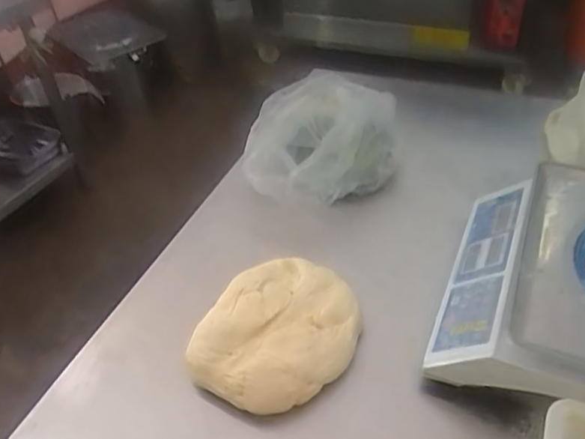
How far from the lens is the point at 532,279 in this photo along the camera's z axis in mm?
643

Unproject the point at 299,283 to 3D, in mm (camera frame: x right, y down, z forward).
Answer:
(10, 86, 751)

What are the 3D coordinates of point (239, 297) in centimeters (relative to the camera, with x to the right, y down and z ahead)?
(-6.9, 10.2, 73.3)

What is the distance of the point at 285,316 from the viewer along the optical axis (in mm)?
712

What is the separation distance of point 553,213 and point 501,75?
78.66 inches

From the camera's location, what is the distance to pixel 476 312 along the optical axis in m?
0.663

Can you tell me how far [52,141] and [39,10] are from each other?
1.679 ft

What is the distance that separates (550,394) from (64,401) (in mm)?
559

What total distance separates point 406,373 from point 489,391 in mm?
101

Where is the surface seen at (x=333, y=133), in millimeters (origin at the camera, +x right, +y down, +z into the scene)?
(70, -146, 959)

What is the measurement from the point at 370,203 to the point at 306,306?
11.00 inches

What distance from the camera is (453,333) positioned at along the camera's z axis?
66.4 centimetres

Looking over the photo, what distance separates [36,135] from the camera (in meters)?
2.352

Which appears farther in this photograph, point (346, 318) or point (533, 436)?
point (346, 318)

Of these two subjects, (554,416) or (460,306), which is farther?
(460,306)

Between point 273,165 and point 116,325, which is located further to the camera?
point 273,165

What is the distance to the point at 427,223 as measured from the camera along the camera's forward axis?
87.5 cm

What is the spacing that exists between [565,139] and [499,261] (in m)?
0.306

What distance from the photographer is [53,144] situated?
2350 millimetres

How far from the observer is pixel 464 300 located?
0.696 m

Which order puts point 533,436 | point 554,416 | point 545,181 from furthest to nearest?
1. point 545,181
2. point 533,436
3. point 554,416

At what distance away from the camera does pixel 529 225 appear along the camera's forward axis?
28.09 inches

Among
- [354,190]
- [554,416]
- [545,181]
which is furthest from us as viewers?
[354,190]
